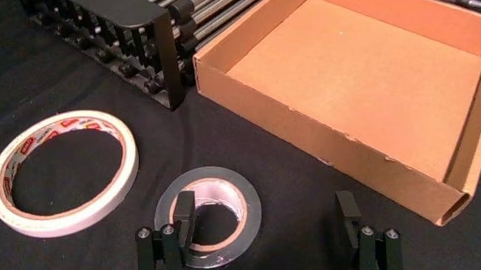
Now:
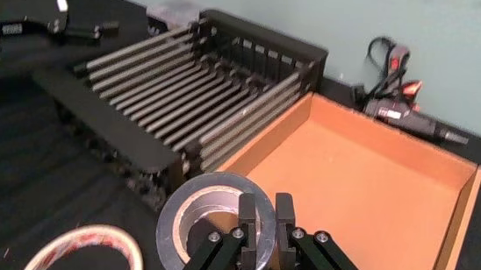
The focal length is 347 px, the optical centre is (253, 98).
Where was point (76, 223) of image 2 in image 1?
[55, 110]
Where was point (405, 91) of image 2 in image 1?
out of view
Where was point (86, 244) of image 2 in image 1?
[69, 129]
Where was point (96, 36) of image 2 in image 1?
out of view
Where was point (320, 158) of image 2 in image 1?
[330, 32]
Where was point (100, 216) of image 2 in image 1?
[82, 103]
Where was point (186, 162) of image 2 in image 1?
[176, 28]
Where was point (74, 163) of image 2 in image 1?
[46, 53]
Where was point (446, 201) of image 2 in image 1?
[472, 67]
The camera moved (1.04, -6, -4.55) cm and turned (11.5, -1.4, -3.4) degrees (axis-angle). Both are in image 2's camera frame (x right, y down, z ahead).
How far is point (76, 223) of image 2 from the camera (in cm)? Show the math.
Same point in image 1: (55, 110)
Lens distortion: small
With the camera's turn undone = (55, 110) rotated by (-11.5, 1.4, 3.4) degrees = (59, 169)
Parallax in y = 169 − 223 = -54 px
Pixels from centre = 169 − 98 = 71 px
Depth = (focal length × move down − pixels from centre × move ahead) / parallax = (347 × (-6) − 71 × (-4.55)) / (-54) = (-2082 − (-323.05)) / (-54) = -1758.95 / (-54) = 32.6 cm
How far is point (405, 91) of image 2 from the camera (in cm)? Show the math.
Same point in image 1: out of view, so can't triangulate
Estimated depth ≈ 43.7 cm
